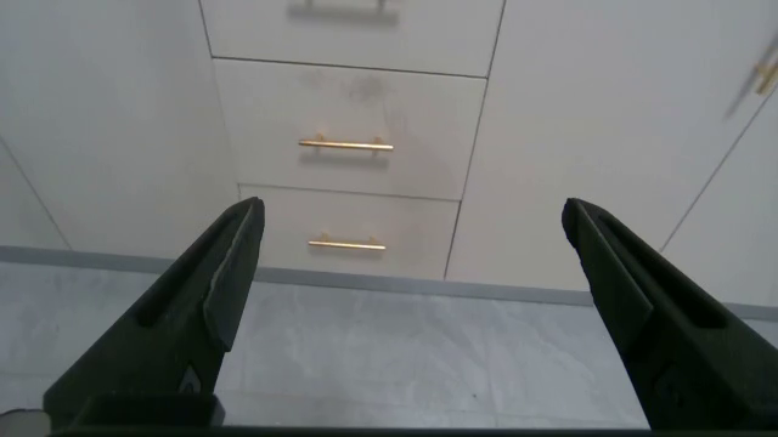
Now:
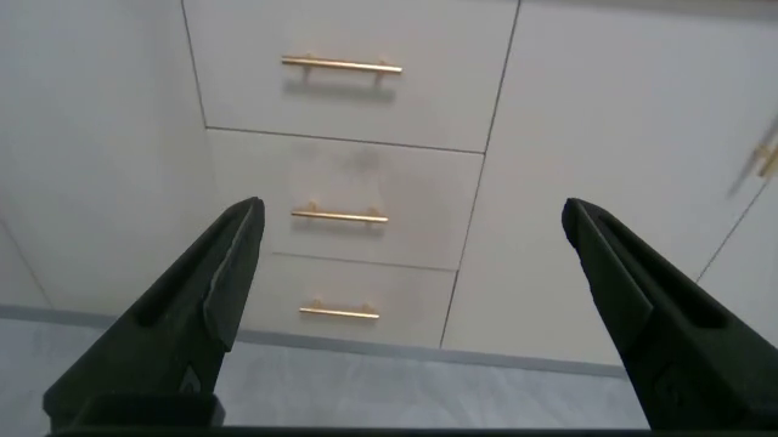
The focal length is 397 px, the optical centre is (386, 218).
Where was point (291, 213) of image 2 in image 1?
[298, 143]
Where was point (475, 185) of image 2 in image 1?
[478, 111]
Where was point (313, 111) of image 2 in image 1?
[318, 36]
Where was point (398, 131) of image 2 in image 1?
[402, 56]
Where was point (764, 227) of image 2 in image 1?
[759, 150]
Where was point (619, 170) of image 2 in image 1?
[619, 93]
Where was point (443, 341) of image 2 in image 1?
[447, 272]
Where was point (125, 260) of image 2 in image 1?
[138, 199]
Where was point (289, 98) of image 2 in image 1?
[295, 23]
